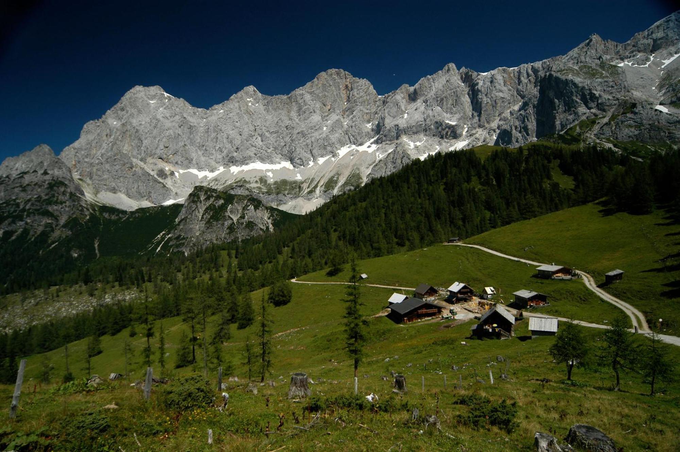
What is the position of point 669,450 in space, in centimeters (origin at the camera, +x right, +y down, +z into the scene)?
(1516, 1035, 1473)

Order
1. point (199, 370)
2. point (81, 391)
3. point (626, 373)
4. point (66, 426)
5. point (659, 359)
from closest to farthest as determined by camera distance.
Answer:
point (66, 426)
point (81, 391)
point (659, 359)
point (626, 373)
point (199, 370)

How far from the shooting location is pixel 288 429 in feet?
46.9

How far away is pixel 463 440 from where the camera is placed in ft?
46.2

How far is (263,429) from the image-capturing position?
46.9ft

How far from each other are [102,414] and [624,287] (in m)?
83.8

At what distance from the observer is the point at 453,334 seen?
193 ft

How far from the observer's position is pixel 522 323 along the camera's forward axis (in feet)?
196

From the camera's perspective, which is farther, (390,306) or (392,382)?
(390,306)

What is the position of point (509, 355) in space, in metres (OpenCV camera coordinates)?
(23.11, 17.65, 43.72)

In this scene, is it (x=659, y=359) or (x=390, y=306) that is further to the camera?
(x=390, y=306)

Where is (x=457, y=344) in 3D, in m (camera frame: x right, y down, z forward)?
(19.04, 19.18, 52.00)

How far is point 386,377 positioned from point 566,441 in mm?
24898

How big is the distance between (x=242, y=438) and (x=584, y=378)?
112 feet

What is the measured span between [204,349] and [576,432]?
57.8 metres

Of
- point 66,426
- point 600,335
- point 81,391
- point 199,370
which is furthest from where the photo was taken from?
point 199,370

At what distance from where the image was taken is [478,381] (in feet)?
99.5

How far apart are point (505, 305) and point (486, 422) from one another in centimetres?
6339

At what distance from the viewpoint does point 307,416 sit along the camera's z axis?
16.1 m

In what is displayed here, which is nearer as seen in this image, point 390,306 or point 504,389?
point 504,389

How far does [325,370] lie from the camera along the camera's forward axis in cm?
4728

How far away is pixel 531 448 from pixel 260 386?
833 inches

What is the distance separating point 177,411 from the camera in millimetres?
15289
